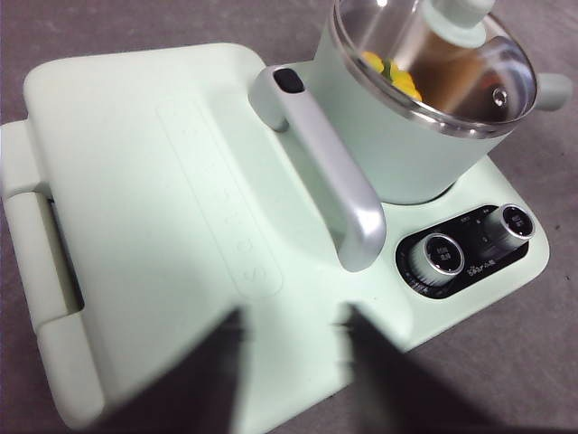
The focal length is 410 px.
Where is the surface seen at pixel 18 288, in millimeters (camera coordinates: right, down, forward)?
(-185, 48, 274)

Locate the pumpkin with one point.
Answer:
(393, 76)

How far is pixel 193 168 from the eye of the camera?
0.250m

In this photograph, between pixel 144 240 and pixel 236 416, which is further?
pixel 144 240

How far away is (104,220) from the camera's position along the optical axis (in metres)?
0.220

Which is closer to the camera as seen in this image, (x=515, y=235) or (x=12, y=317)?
(x=12, y=317)

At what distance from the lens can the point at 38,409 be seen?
24.4cm

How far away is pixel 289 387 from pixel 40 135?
0.650 feet

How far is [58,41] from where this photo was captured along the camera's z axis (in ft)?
1.277

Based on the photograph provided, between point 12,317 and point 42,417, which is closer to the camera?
point 42,417

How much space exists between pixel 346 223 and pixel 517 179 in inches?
13.15

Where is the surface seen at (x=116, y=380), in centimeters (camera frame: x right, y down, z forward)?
(-8.1, 7.4, 18.7)

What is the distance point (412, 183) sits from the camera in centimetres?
30.2

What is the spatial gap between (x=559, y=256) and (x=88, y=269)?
43.9 centimetres

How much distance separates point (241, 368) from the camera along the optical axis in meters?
0.084

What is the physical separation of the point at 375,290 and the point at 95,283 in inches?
5.95

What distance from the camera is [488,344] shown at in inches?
13.81

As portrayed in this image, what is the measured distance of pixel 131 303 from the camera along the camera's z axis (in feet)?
0.663
